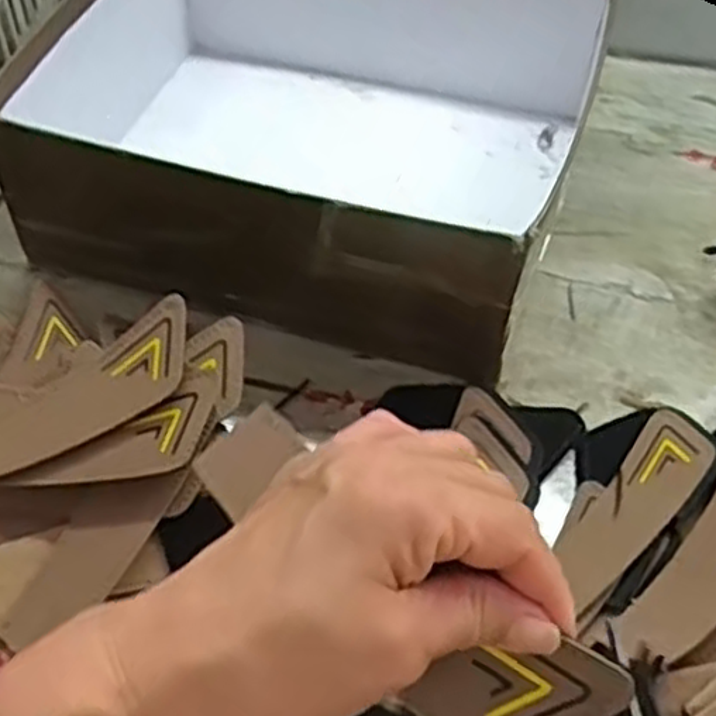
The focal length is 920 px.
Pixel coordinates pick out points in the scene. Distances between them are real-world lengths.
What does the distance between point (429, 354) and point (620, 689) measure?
0.306 m

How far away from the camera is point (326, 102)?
0.718 m

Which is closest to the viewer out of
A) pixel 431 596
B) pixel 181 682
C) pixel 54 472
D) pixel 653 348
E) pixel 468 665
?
pixel 181 682

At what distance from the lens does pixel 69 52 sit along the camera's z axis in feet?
2.002

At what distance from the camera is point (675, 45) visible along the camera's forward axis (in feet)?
2.473

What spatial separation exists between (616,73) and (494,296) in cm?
34.4

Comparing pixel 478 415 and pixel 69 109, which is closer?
pixel 478 415

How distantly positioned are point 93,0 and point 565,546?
470 millimetres

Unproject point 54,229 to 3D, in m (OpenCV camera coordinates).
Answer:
(-0.194, -0.082, 0.581)

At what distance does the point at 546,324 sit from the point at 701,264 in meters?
0.118

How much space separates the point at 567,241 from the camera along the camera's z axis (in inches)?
24.42

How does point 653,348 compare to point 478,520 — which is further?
point 653,348

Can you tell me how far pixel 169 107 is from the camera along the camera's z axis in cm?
71.5

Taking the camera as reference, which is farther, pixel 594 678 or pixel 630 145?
pixel 630 145

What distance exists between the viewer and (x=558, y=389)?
1.765ft

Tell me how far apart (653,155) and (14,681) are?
590 mm

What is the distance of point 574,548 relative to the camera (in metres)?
0.454

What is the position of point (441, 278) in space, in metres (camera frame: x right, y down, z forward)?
(0.044, -0.042, 0.489)

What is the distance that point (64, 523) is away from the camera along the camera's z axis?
1.375 feet

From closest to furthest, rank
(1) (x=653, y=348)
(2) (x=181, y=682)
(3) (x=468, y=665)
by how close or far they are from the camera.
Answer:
(2) (x=181, y=682) < (3) (x=468, y=665) < (1) (x=653, y=348)

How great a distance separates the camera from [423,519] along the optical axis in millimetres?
226

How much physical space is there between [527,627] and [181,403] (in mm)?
215

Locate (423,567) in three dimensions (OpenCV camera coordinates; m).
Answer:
(0.016, 0.052, 0.230)
